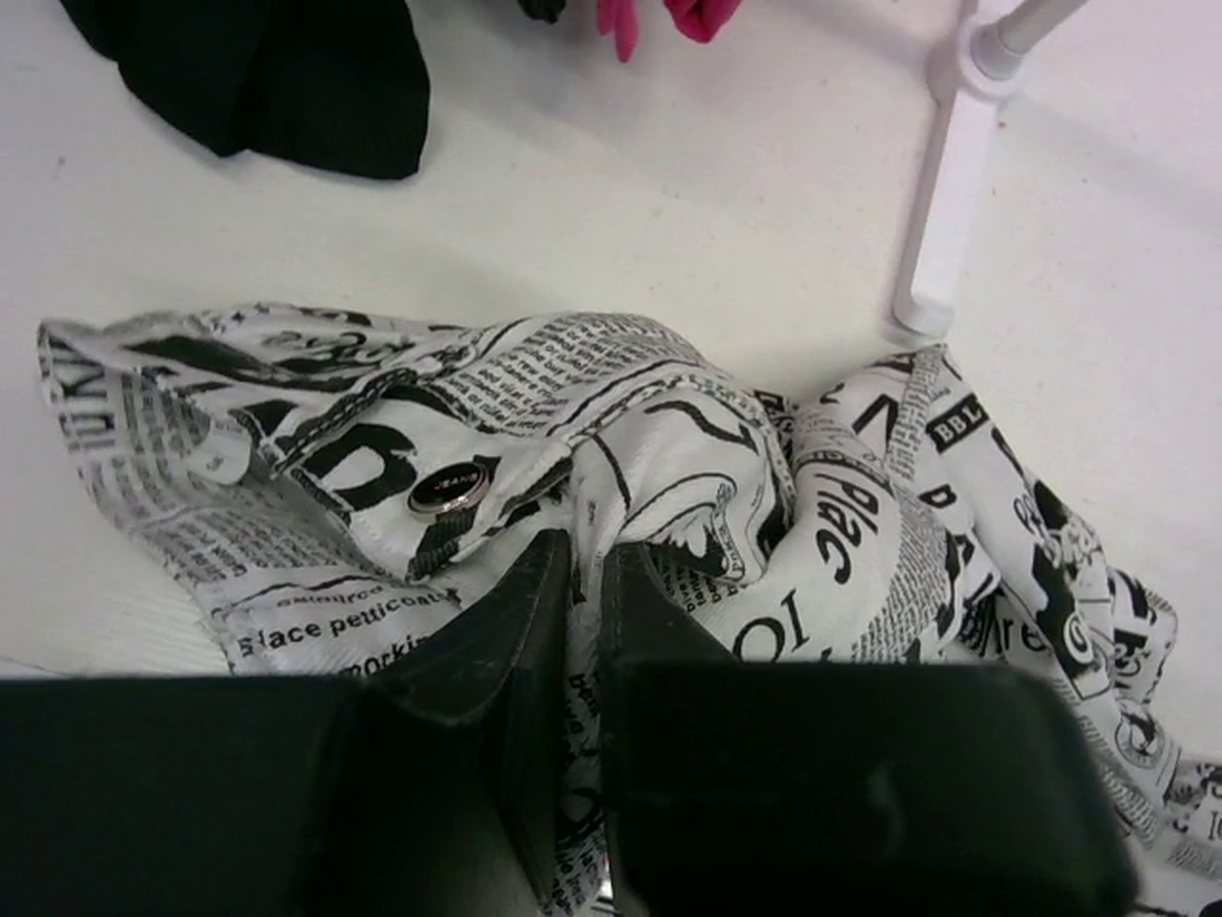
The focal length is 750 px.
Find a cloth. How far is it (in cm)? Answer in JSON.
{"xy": [316, 85], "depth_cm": 35.8}
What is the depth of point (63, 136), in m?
0.36
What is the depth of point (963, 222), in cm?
46.0
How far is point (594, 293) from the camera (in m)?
0.42
